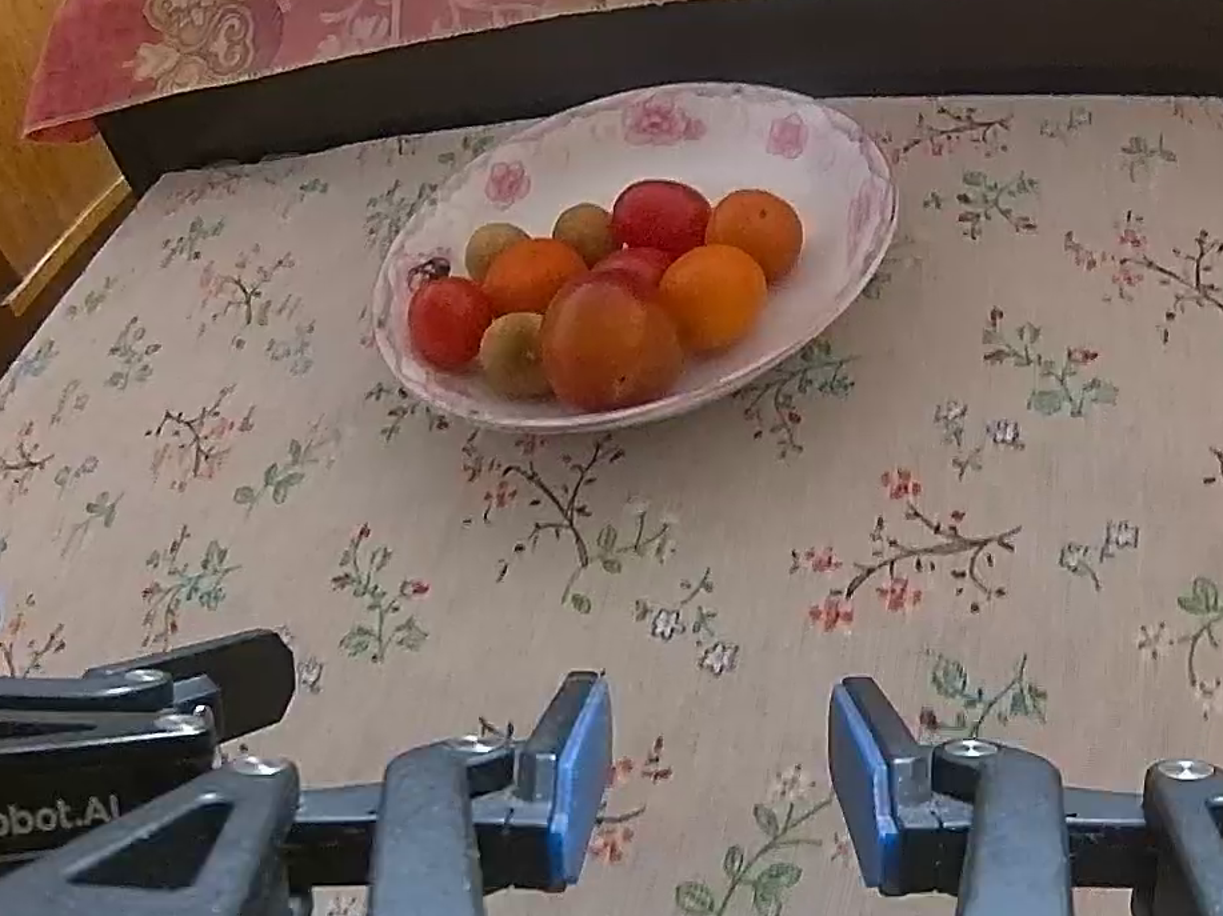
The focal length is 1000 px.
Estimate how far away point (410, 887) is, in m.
0.069
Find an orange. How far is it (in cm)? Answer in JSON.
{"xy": [710, 291], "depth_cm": 29.7}
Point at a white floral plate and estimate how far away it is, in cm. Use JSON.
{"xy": [710, 135], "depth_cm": 37.8}
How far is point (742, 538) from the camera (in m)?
0.277
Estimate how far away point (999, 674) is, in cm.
23.3
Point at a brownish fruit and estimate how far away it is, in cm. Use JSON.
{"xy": [584, 226], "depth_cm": 33.7}
